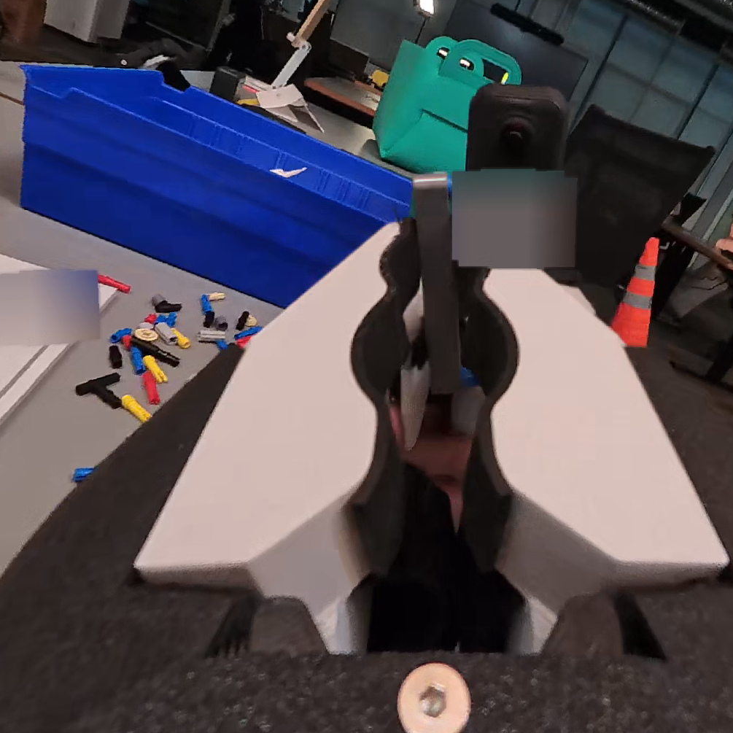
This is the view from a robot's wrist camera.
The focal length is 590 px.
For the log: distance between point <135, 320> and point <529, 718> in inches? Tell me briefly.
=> Straight line: 14.8 inches.
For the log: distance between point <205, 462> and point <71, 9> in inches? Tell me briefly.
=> Straight line: 223.9 inches.
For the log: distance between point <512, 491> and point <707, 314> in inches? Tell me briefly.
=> Straight line: 210.5 inches.
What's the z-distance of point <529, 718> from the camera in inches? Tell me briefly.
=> The depth is 2.0 inches.
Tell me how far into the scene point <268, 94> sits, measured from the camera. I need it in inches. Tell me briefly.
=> 56.0 inches, roughly.
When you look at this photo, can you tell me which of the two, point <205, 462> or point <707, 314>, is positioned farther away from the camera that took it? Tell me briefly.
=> Point <707, 314>.
